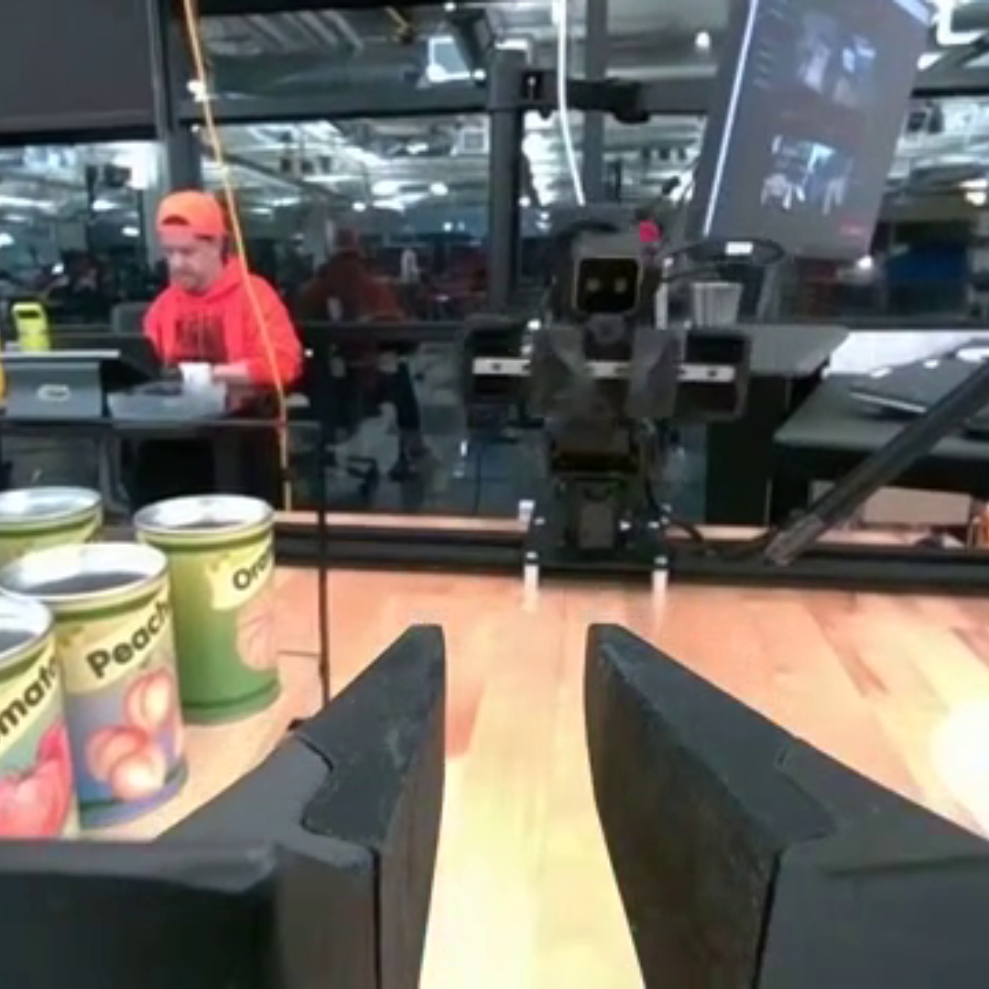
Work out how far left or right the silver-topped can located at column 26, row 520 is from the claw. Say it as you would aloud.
Left: twenty-one centimetres.
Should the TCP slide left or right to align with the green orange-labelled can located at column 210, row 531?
Left.
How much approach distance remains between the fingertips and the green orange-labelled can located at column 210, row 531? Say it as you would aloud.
Twenty-nine centimetres.
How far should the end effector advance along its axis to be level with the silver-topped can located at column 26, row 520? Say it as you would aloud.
Thirty-one centimetres.
